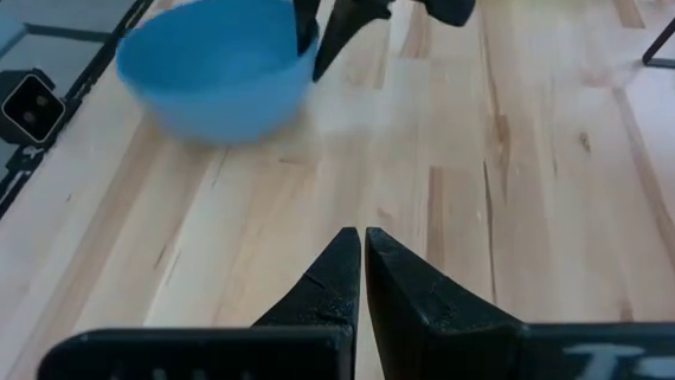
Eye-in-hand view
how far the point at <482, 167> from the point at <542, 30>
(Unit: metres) around 0.204 m
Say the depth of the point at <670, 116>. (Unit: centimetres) around 33.7 cm
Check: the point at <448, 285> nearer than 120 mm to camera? yes
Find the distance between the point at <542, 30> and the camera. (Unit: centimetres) around 40.5 cm
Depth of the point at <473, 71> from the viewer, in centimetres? around 37.1 cm
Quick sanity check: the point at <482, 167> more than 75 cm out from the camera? no
